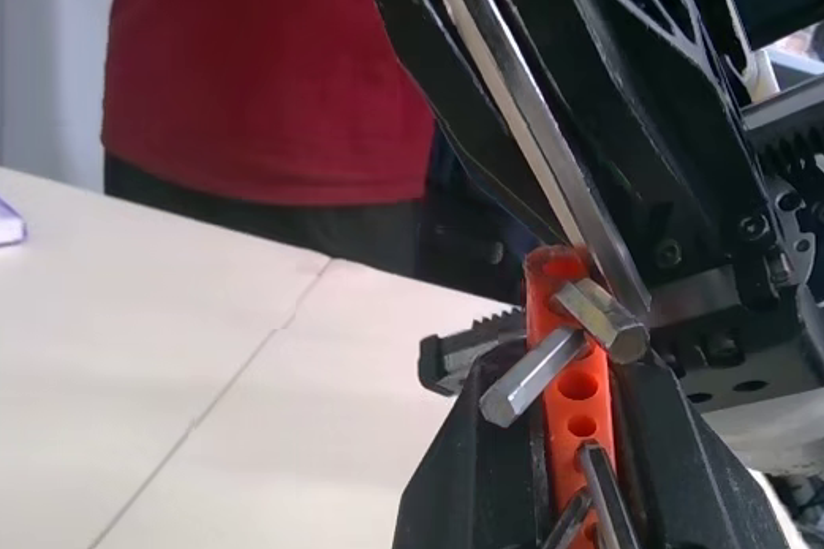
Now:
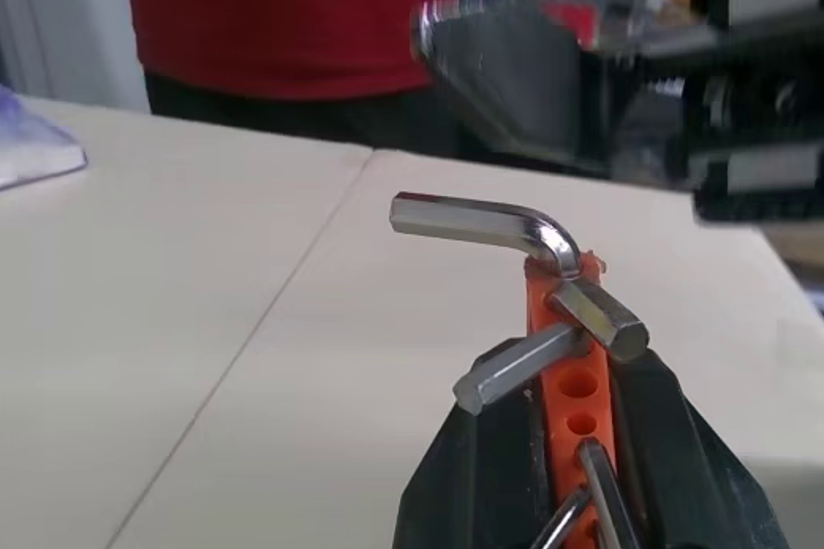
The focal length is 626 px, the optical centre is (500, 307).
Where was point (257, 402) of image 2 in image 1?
[172, 529]
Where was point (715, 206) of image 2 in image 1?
moved
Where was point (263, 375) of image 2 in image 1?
[184, 497]
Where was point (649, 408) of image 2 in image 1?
on the gripper
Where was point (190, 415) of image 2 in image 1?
[91, 540]
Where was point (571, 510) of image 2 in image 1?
on the gripper
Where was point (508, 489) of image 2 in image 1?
on the gripper
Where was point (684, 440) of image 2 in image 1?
on the gripper
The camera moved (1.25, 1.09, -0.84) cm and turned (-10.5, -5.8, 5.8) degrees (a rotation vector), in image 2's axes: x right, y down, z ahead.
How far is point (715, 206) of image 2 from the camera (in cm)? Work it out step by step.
Match in image 1: it moved, so can't triangulate
Depth by eye ~ 13.5 cm
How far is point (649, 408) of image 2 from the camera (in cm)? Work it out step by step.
Match in image 1: it moves with the camera, so can't triangulate
Depth by eye ~ 7.3 cm
